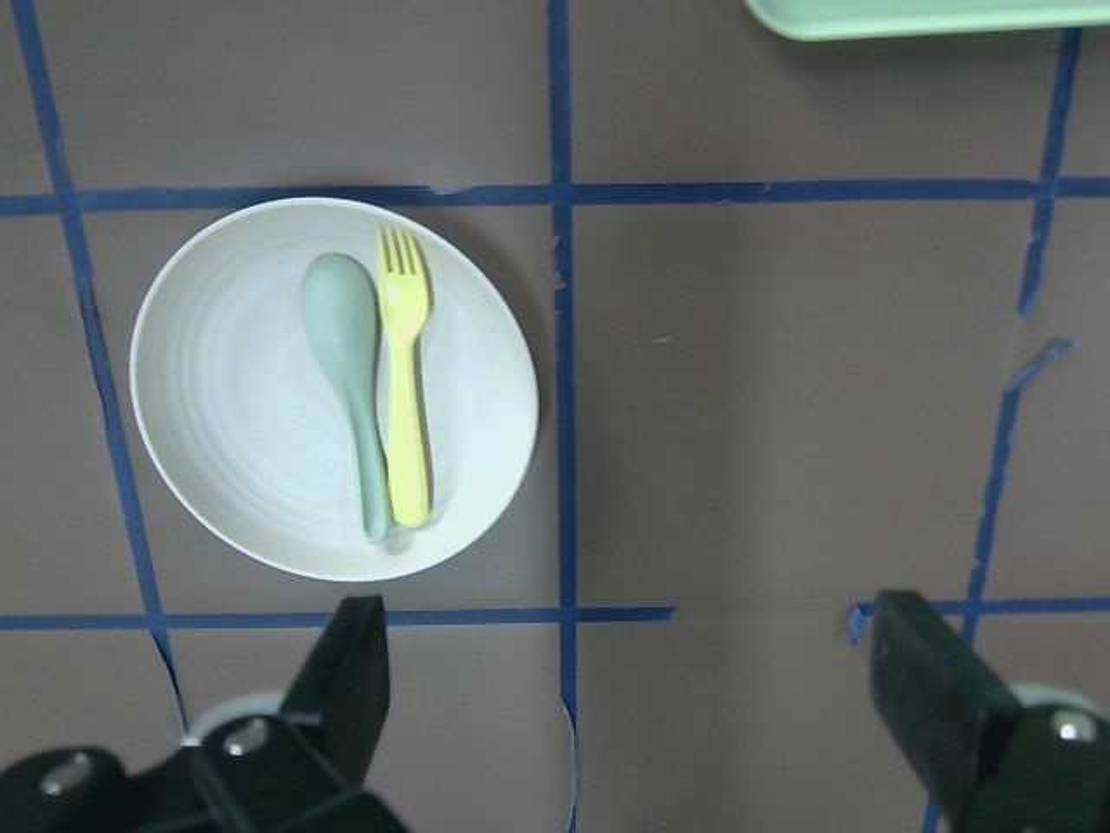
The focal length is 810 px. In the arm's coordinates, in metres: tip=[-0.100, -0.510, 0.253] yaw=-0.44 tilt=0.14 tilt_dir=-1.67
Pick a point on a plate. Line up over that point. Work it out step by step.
Plate: at (228, 436)
Where the gripper would land: (577, 315)
Offset right in the image ≈ -0.186 m
Offset up in the image ≈ -0.060 m
Image right, in the arm's axes = (cos(yaw), sin(yaw)) = (cos(-0.44), sin(-0.44)) = (0.905, -0.426)
Image up, in the arm's axes = (-sin(yaw), cos(yaw)) = (0.426, 0.905)
Move = offset right · image right + offset up · image up = -0.186 · (0.905, -0.426) + (-0.060) · (0.426, 0.905) = (-0.194, 0.025) m
Goal = tip + move = (-0.100, -0.510) + (-0.194, 0.025) = (-0.294, -0.485) m
Distance to move = √((-0.194)² + 0.025²) = 0.196 m
Lined up already (within 0.02 m)? 0.196 ≥ 0.02, so no
